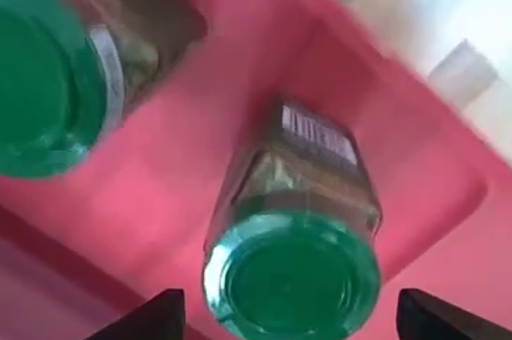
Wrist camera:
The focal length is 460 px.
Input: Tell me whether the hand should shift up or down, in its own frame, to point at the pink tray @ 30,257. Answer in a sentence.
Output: Shift down.
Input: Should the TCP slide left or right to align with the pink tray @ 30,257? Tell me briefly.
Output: Left, that's it.
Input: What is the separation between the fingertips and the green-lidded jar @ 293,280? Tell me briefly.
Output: approx 0.6 centimetres
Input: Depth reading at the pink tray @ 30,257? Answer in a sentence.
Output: The pink tray @ 30,257 sits about 23.2 centimetres away.
